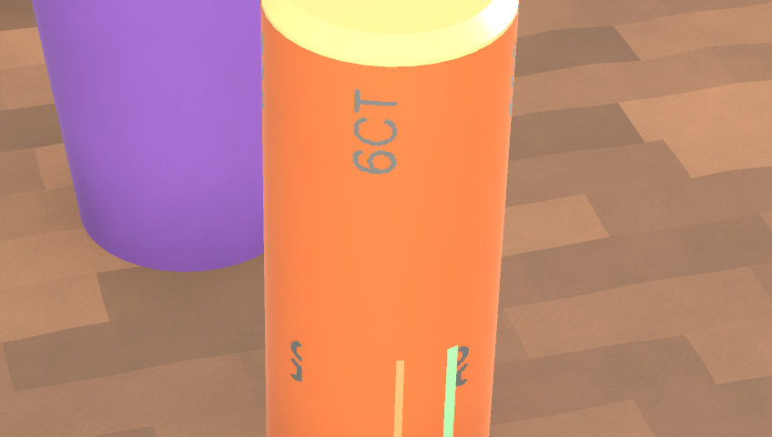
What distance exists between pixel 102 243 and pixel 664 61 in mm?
190

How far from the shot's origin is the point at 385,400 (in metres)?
0.477

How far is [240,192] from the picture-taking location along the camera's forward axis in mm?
565

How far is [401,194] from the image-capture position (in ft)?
1.454

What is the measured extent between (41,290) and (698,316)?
173 mm

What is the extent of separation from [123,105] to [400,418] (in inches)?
4.62

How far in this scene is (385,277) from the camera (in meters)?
0.456

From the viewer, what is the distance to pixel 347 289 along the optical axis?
0.459m

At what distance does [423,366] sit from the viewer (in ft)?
1.552

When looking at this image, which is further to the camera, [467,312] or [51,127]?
[51,127]

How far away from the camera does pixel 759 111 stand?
2.123 ft

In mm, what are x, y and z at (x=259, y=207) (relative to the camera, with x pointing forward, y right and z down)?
(572, -33, -3)

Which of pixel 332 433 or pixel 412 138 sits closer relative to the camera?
pixel 412 138

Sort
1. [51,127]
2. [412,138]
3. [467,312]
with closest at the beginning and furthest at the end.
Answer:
[412,138], [467,312], [51,127]

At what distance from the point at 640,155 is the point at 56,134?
0.169 metres

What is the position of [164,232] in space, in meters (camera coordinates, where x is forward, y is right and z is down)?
(0.570, -0.058, 0.004)

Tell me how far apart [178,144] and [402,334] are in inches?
4.27

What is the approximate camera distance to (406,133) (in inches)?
17.09

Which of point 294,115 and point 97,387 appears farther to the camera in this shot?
point 97,387

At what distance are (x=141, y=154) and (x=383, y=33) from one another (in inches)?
5.60

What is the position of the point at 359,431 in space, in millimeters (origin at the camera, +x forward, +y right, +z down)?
(483, -6, 47)

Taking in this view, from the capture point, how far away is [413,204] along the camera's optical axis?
0.445 m

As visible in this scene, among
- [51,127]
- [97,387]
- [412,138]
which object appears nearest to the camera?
[412,138]
